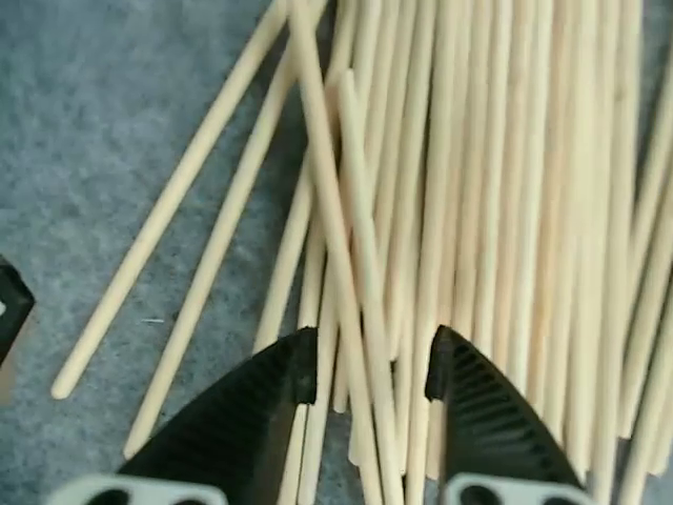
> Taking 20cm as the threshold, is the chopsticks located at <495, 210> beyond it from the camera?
no
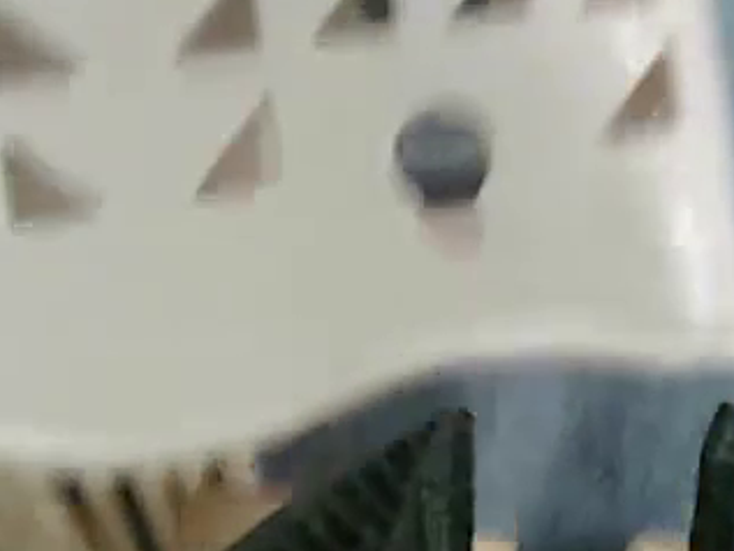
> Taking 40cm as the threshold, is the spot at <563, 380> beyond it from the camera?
no
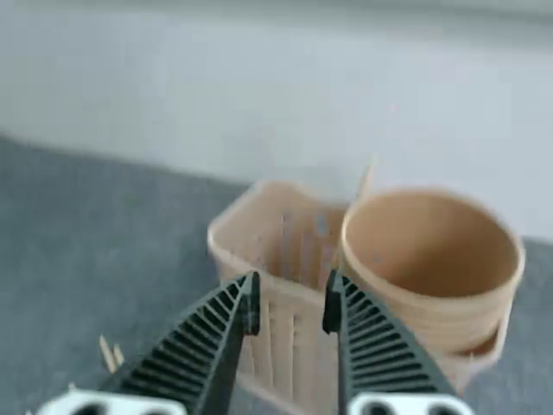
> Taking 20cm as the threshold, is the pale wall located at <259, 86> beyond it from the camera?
yes
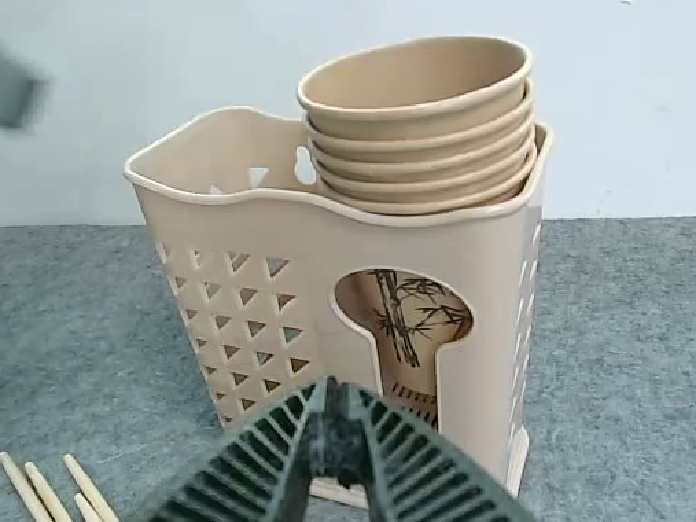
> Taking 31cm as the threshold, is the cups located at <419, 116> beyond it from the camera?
no
